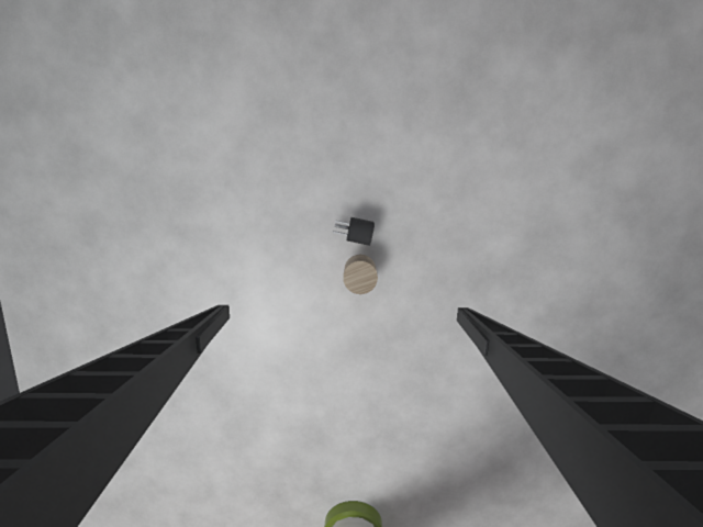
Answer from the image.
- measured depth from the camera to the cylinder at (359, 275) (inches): 15.3
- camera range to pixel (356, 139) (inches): 15.3
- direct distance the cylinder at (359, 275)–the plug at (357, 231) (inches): 2.0
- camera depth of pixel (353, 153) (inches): 15.5
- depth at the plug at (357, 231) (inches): 14.8
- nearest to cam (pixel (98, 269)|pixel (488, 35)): pixel (488, 35)
